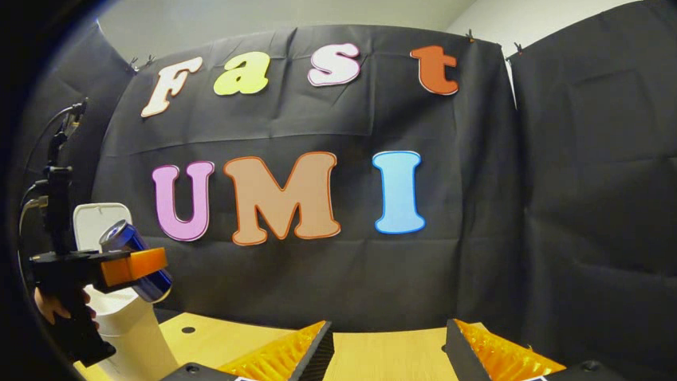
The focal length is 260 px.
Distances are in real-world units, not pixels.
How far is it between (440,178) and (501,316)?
62.2 cm

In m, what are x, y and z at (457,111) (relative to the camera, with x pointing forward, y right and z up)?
(0.828, 0.399, 0.330)

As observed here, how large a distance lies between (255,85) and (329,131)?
0.40 metres

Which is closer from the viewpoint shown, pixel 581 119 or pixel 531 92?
pixel 581 119

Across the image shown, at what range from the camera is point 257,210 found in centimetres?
83.4

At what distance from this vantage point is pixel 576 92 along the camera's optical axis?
523 mm

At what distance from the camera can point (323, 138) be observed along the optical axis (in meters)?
0.85

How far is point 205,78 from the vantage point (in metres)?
0.96

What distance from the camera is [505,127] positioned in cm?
79.5

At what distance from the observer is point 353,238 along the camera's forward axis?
0.80 metres

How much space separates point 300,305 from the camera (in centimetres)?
78.1

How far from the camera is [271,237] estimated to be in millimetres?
818

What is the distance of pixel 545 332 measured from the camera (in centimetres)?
55.4

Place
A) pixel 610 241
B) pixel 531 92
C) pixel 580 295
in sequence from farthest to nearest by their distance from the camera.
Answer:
pixel 531 92, pixel 580 295, pixel 610 241

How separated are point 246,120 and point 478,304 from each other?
3.615 ft

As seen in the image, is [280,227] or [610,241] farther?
[280,227]

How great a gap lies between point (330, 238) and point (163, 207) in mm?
665

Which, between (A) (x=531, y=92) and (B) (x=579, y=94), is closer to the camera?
(B) (x=579, y=94)

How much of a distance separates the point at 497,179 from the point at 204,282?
3.625 feet

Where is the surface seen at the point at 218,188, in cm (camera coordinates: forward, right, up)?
(85.4, -41.7, 2.3)

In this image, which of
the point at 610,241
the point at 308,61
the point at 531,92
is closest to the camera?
the point at 610,241

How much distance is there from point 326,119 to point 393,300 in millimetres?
700

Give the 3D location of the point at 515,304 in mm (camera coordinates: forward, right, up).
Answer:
(714, 639, -458)
